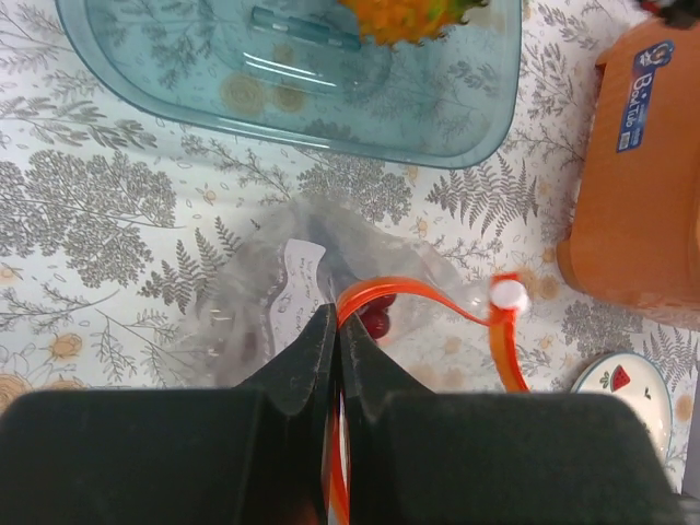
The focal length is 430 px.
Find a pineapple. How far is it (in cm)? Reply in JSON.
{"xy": [389, 21], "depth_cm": 32.9}
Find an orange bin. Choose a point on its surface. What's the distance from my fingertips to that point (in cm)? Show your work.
Where the fingertips would meet: pixel (337, 318), depth ~ 14.9 cm
Orange bin: pixel (630, 254), depth ~ 42.4 cm
Forward = object depth - fingertip depth = 42.4 - 14.9 = 27.5 cm
Right of the fingertips ~ 29.0 cm
Down from the fingertips ~ -3.0 cm
Straight-line distance = sqrt(forward**2 + right**2 + down**2) = sqrt(27.5**2 + 29.0**2 + (-3.0)**2) = 40.1 cm
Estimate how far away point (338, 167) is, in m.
0.409
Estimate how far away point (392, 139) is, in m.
0.431
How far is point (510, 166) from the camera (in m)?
0.490
